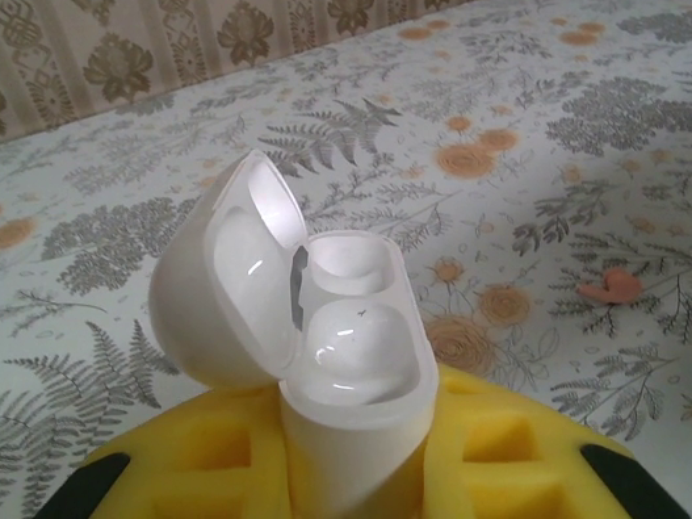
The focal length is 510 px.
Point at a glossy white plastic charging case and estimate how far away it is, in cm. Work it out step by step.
Pixel: (259, 302)
Endpoints: (200, 201), (411, 456)
Size in pixels = √((411 − 200)² + (456 − 201)²) = 331 px
Real size ≈ 4.6 cm
Distance from the camera = focal length × real size / size in pixels = 510 × 4.6 / 331 = 7.1 cm
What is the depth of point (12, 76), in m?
0.472
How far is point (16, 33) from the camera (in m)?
0.458
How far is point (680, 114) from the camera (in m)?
0.428
